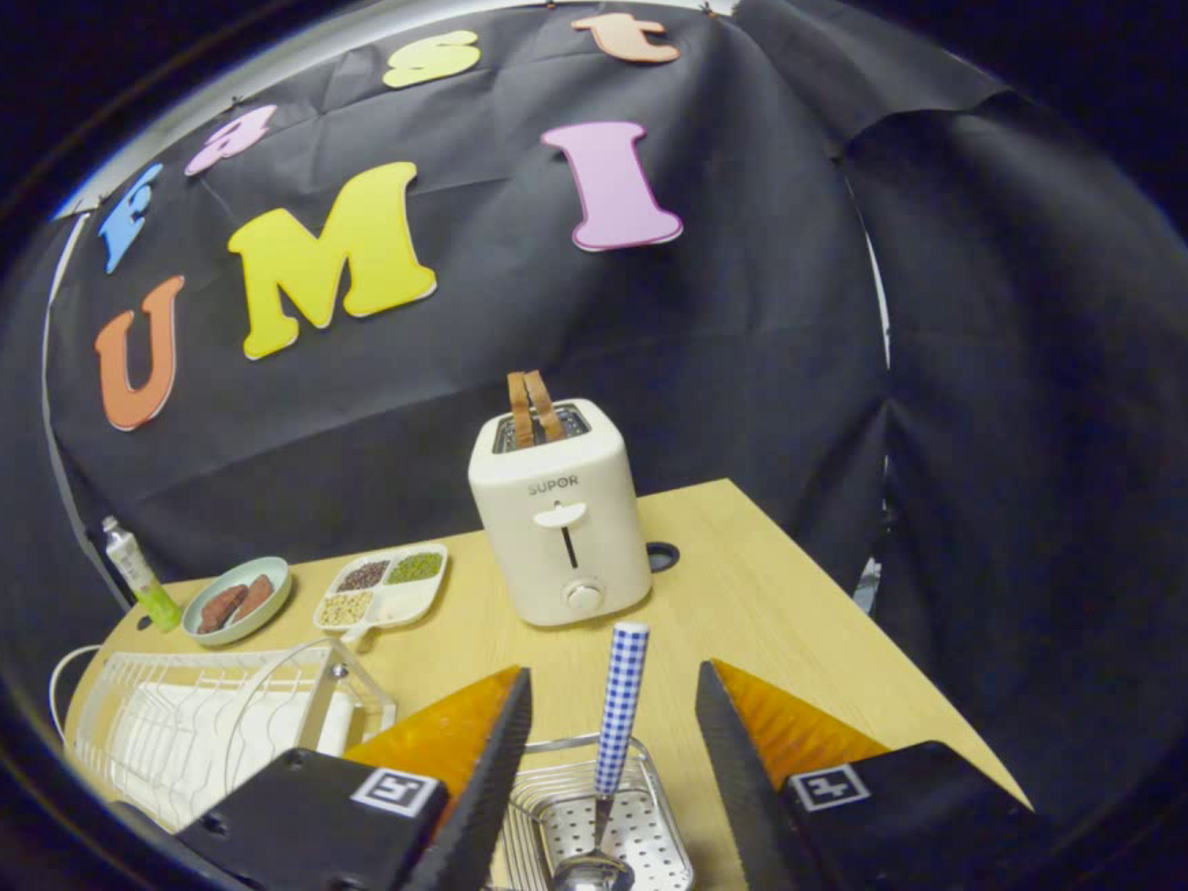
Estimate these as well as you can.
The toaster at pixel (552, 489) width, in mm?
around 123 mm
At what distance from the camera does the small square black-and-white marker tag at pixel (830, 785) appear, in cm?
around 5.9 cm
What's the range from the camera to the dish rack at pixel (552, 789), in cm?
around 20.5 cm
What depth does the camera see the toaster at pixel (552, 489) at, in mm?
around 324 mm
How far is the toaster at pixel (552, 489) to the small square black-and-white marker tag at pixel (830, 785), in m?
around 0.288 m
